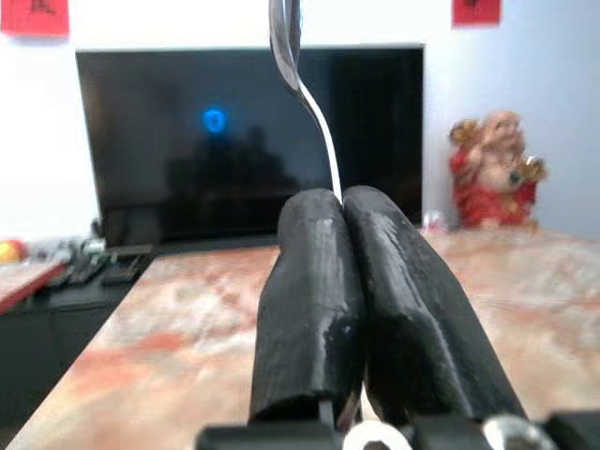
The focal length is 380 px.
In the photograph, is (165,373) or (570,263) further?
(570,263)

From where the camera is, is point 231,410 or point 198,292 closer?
point 231,410

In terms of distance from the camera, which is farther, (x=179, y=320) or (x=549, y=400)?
(x=179, y=320)

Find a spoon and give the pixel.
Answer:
(297, 84)

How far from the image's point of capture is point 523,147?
1.273 metres

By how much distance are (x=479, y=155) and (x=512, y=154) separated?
0.407 feet

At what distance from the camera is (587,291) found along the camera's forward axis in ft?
1.804

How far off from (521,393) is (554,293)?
0.272 m

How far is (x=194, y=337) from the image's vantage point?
45.9cm

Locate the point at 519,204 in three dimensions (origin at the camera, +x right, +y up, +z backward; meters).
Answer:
(0.740, 0.058, -1.271)

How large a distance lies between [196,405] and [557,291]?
51.8 cm

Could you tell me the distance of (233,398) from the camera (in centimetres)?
34.4

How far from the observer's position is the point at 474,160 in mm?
1229

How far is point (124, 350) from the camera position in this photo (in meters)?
0.436

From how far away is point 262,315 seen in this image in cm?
6.7

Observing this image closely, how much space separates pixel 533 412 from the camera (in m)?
0.313

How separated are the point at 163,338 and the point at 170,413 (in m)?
0.143

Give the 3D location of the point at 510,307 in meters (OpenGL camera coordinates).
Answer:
(0.282, -0.114, -0.506)
